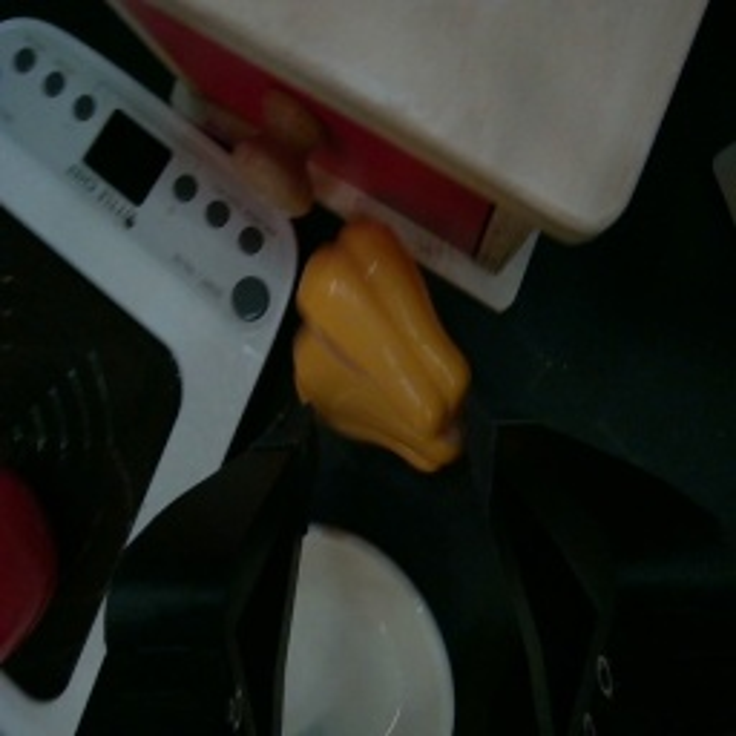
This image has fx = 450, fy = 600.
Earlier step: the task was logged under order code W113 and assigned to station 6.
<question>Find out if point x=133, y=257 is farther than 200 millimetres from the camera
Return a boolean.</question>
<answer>False</answer>
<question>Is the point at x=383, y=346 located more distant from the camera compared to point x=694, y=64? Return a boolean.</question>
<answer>False</answer>
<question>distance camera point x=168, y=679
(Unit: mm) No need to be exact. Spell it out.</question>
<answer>Sixty-seven millimetres</answer>
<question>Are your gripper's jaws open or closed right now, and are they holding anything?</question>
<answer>The jaws are open, and they don't appear to be gripping anything.</answer>
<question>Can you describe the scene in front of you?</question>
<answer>A shiny yellow-orange pepper-like item lies on a dark surface just beyond my black gripper jaws. To the left is a white appliance with round buttons and a small dark display, with something red on its dark area. A white round dish is at the bottom, and a pale box-like object with a red side is at the top.</answer>
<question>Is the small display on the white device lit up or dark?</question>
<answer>The display is dark.</answer>
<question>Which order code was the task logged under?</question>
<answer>Order code W113</answer>
